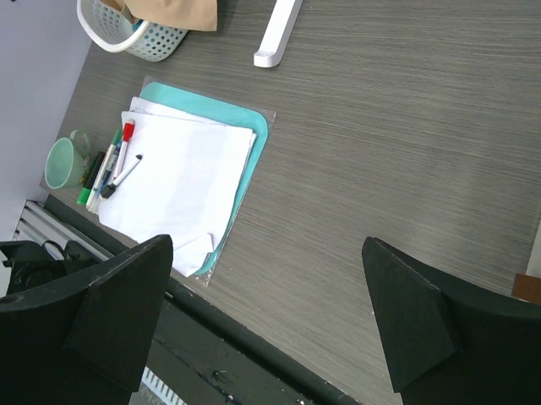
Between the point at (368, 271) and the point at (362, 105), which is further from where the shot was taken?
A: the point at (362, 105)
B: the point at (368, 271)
A
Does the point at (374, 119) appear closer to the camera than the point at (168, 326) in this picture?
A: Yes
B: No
A
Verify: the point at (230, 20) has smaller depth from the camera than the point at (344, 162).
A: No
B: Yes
A
